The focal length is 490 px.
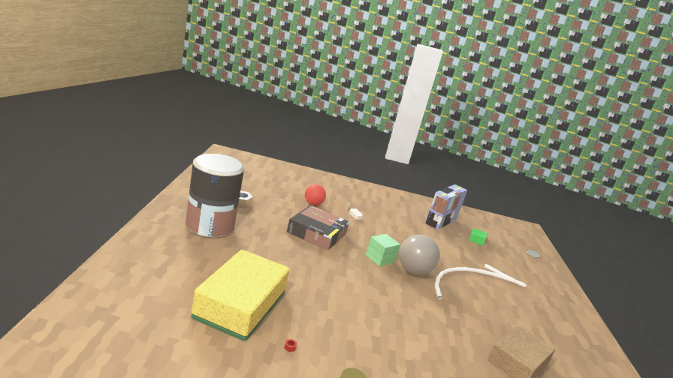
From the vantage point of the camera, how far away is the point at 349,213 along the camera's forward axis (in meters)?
0.93

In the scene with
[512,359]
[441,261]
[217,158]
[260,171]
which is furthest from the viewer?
[260,171]

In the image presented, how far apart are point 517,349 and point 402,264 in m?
0.21

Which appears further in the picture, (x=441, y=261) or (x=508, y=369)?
(x=441, y=261)

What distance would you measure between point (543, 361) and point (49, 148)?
248.3cm

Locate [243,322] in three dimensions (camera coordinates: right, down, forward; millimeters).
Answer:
(-103, 148, 549)

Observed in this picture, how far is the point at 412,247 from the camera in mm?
750

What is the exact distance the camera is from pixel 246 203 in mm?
848

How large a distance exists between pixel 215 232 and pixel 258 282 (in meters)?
0.17

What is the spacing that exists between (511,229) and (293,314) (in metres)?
0.60

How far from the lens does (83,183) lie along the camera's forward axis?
2.18 m

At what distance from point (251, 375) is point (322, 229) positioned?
0.31m

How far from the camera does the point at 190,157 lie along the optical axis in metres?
2.71

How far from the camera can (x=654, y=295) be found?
247.3 centimetres

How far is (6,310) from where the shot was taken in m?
1.41

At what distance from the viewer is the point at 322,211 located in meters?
0.85

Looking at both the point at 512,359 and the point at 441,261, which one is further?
the point at 441,261

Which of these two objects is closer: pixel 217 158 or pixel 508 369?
pixel 508 369

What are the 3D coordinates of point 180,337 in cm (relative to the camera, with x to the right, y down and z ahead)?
(-17.1, 16.3, 54.2)

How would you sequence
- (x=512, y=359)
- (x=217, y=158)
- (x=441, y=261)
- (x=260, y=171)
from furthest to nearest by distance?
(x=260, y=171)
(x=441, y=261)
(x=217, y=158)
(x=512, y=359)

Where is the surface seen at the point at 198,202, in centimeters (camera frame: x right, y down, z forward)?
(-19.9, 1.9, 71.5)

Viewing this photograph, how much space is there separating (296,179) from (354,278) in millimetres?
344

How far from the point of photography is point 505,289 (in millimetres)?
803
